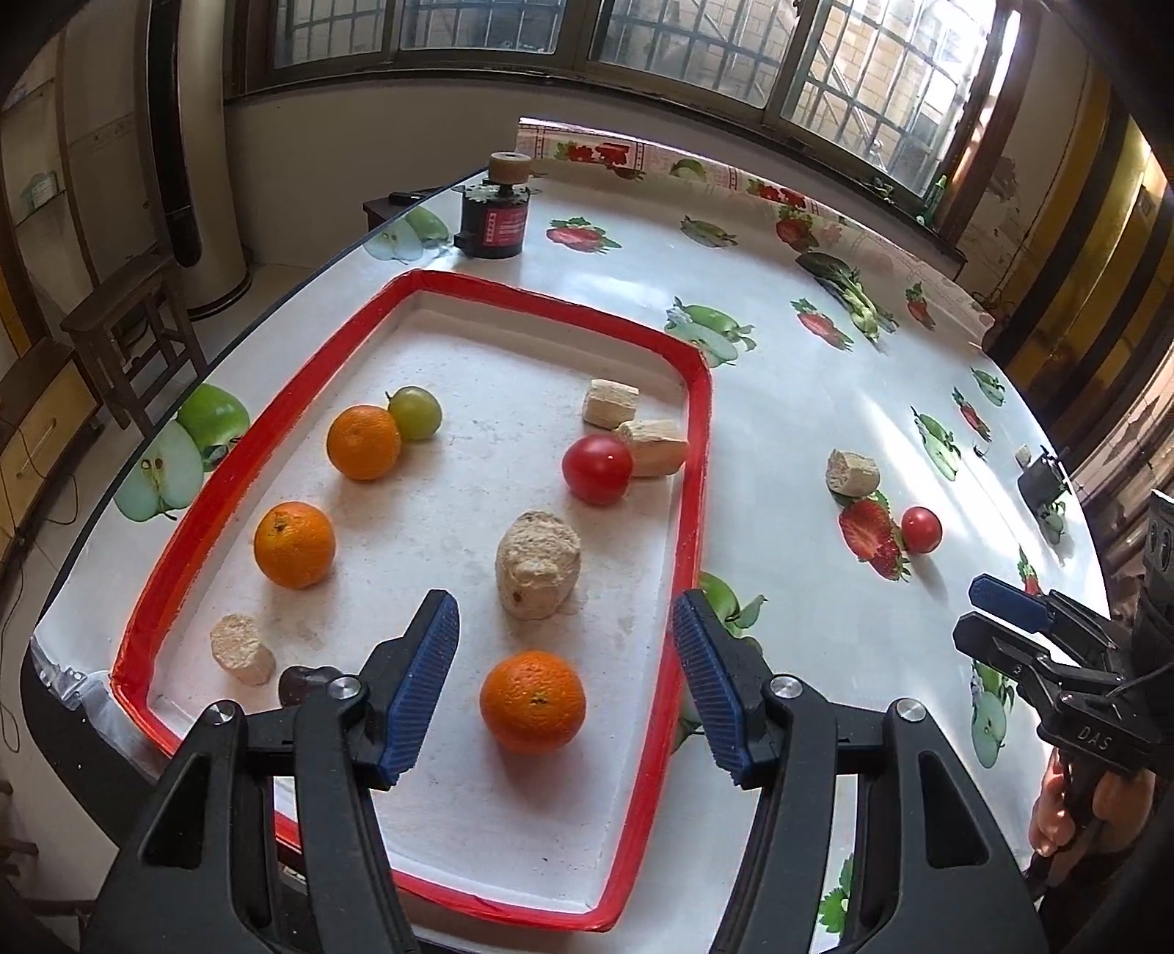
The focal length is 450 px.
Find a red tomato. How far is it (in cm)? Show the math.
Location: (596, 465)
Opposite edges: (562, 469), (632, 469)
Size in the image = 632 - 562 = 70 px
Physical size ~ 3.2 cm
Distance from the camera = focal length * physical size / size in the image = 450 * 3.2 / 70 = 20.6 cm
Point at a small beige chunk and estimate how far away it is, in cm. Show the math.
Location: (540, 551)
Opposite edges: (507, 611), (563, 521)
Size in the image = sqrt((563 - 507)**2 + (611 - 521)**2) = 106 px
Physical size ~ 4.2 cm
Distance from the camera = focal length * physical size / size in the image = 450 * 4.2 / 106 = 17.8 cm
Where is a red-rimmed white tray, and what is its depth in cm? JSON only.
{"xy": [486, 833], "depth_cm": 12.5}
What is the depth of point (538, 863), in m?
0.121
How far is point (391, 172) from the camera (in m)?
1.231
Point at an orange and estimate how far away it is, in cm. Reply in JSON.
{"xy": [532, 697], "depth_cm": 13.2}
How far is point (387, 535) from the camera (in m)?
0.189
